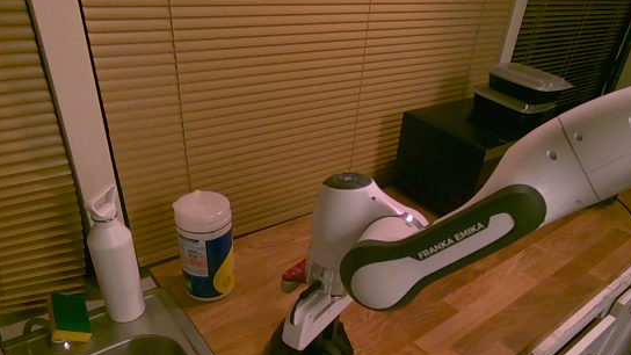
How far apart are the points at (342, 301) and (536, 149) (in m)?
0.391
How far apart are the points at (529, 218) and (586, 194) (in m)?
0.071
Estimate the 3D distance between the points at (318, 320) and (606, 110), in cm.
46.6
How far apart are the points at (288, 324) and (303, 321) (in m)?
0.029
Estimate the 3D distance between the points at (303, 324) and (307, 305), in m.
0.028
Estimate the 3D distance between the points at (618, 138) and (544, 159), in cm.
7.2
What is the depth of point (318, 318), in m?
0.711
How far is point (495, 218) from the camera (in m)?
0.513
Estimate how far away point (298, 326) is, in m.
0.683
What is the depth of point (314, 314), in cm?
69.2
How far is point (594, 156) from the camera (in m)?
0.488
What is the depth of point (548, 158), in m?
0.509
